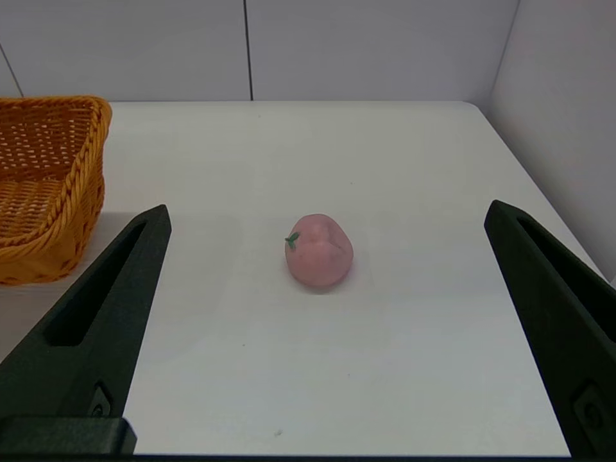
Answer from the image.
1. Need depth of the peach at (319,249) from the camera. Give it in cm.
44.5
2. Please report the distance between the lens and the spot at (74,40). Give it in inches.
27.7
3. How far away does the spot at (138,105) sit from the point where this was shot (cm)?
78.6
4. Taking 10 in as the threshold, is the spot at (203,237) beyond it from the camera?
Yes.
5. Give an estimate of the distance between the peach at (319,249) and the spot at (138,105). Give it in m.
0.555
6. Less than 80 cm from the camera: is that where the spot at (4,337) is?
Yes.
